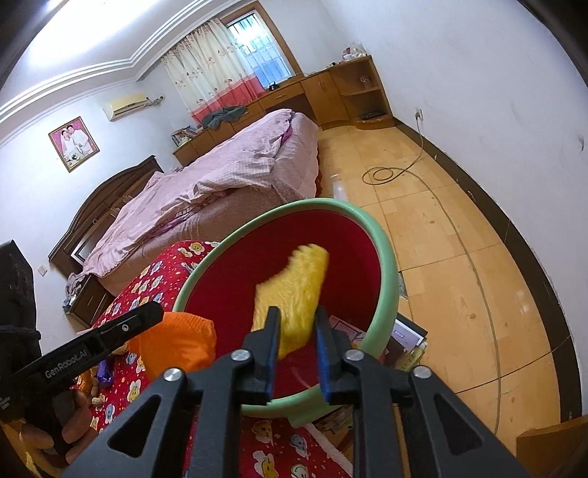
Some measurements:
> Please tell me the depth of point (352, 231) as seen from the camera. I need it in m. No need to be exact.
Close to 0.24 meters.
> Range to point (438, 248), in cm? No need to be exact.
80 centimeters, roughly.
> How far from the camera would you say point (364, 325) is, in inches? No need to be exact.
The camera is 15 inches from point (364, 325).
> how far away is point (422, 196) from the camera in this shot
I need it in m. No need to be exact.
The depth is 1.06 meters.
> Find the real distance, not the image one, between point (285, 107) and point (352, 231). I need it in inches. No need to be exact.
approx 122 inches
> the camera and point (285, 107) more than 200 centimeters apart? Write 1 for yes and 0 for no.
1
